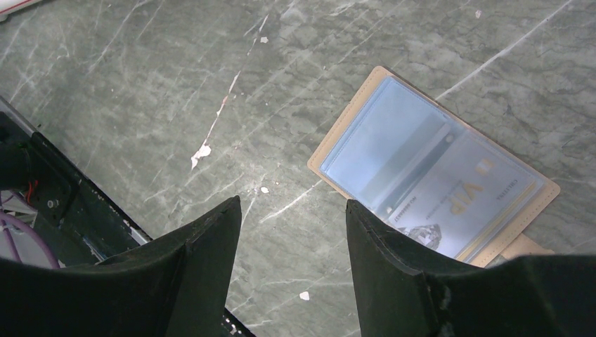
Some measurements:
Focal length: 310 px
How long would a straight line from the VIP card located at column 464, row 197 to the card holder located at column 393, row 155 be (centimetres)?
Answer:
Approx. 6.0 centimetres.
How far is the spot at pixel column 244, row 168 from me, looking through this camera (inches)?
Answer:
Approx. 11.9 inches.
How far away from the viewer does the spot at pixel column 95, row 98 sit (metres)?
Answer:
Approx. 0.376 metres.
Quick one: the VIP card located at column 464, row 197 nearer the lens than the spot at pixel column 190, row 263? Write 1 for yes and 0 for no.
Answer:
0
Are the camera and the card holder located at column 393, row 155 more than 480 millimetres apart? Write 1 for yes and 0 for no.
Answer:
0
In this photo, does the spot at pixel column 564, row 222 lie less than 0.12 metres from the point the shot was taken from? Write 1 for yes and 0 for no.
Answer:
0
